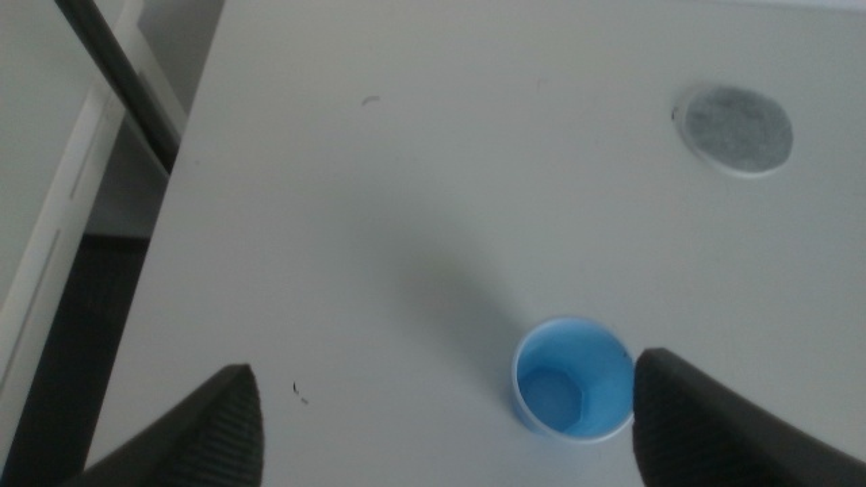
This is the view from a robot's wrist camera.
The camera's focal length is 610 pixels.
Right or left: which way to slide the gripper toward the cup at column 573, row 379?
Right for the cup at column 573, row 379.
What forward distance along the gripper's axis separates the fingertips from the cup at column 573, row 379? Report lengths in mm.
It's 246 mm.
